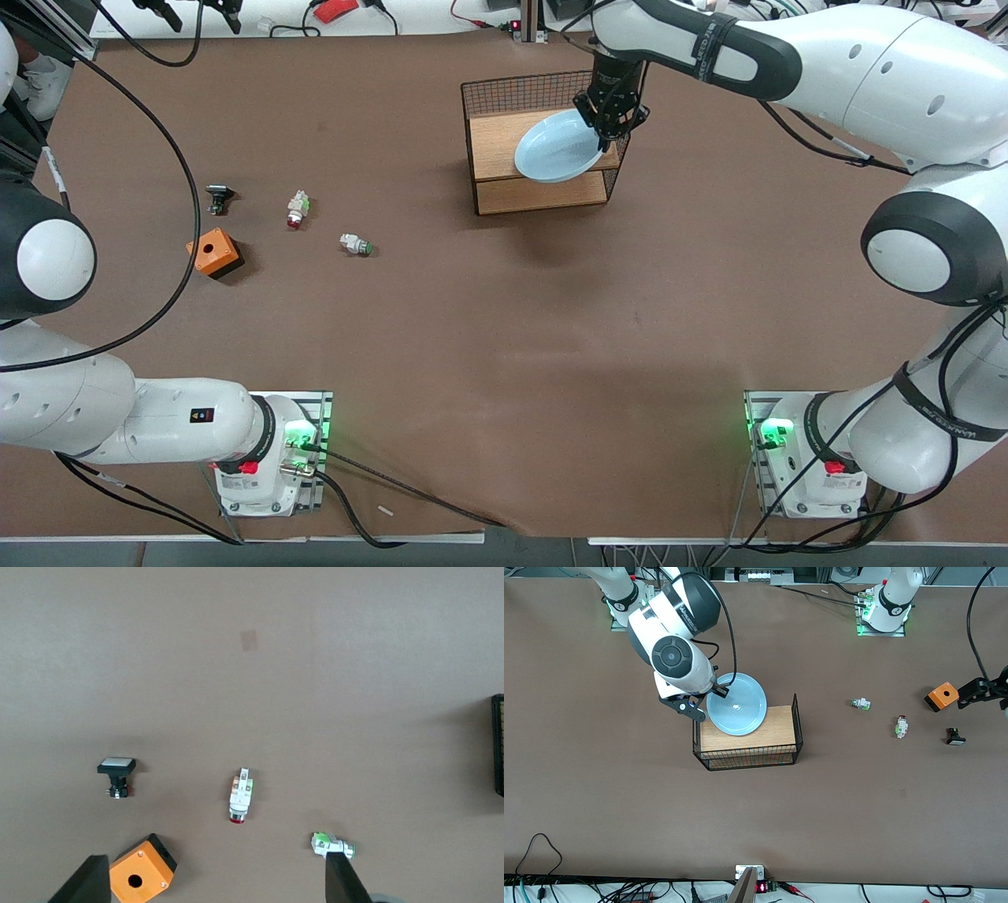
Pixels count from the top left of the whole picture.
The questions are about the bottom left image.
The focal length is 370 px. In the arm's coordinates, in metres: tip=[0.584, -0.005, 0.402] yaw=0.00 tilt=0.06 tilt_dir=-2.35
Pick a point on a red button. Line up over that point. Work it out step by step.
Red button: at (240, 798)
Going straight down, the gripper lands at: (248, 728)
Gap right in the image: about -0.012 m
Gap up in the image: about -0.100 m
Image right, in the arm's axes = (cos(yaw), sin(yaw)) = (cos(0.00), sin(0.00)) = (1.000, 0.000)
Image up, in the arm's axes = (-sin(yaw), cos(yaw)) = (0.000, 1.000)
Move = gap right * image right + gap up * image up = -0.012 * (1.000, 0.000) + (-0.100) * (0.000, 1.000) = (-0.012, -0.100) m
New position = tip + move = (0.584, -0.005) + (-0.012, -0.100) = (0.572, -0.105) m
Distance to move = sqrt((-0.012)^2 + (-0.100)^2) = 0.101 m
Lined up before the move (within 0.02 m)? 0.101 >= 0.02, so no
